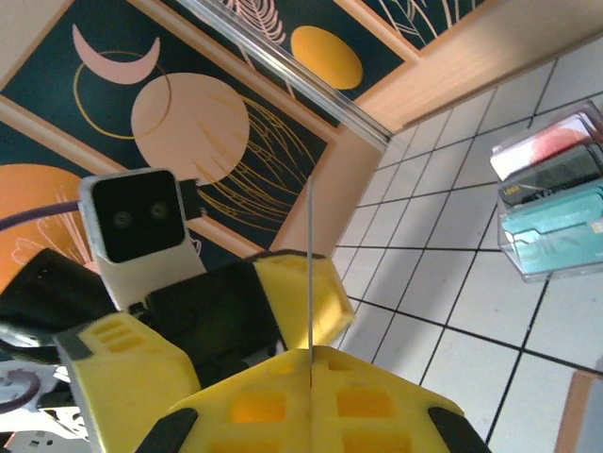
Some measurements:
Query: How close are the fingertips to the teal credit card, distance-wise?
A) 0.318 meters
B) 0.201 meters
Result: A)
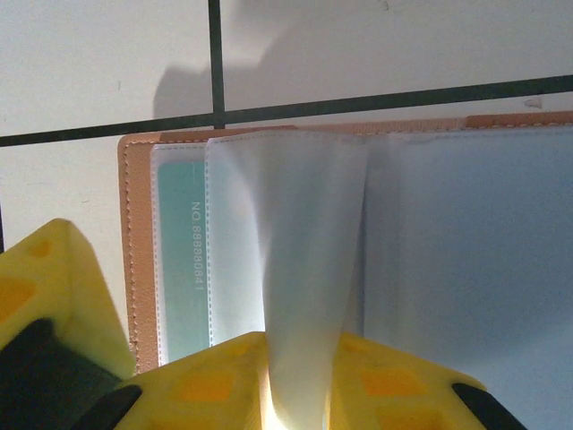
Query: How close are the fingertips to the teal credit card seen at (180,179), distance-wise?
A) 0.134 meters
B) 0.063 meters
C) 0.014 meters
D) 0.029 meters
Result: B)
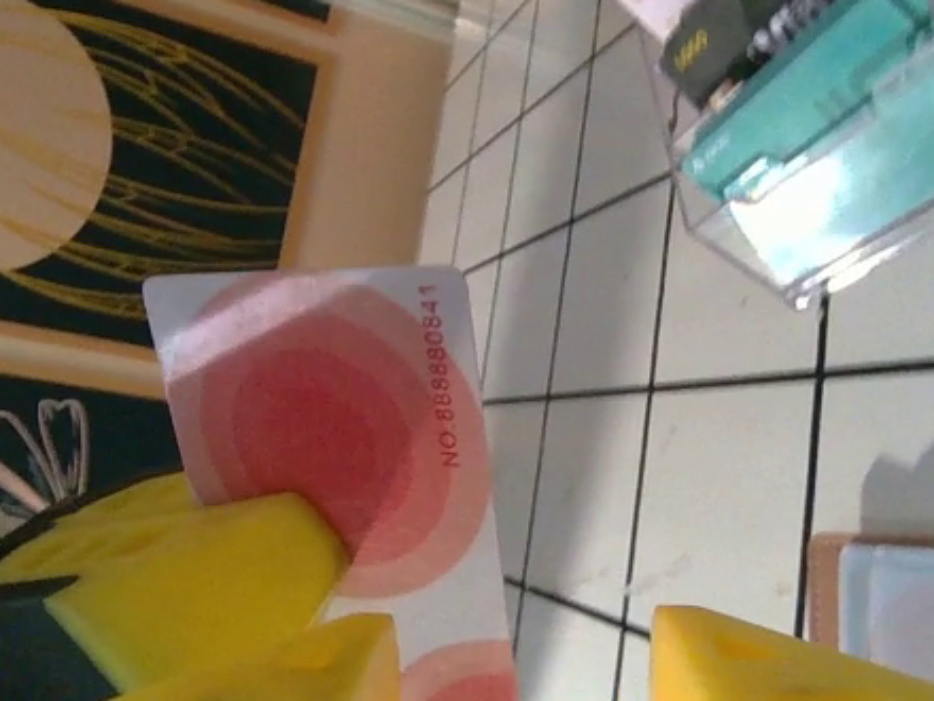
Query: How close are the fingertips to the red-spotted card, distance-wise?
A) 0.050 meters
B) 0.027 meters
C) 0.094 meters
Result: A)
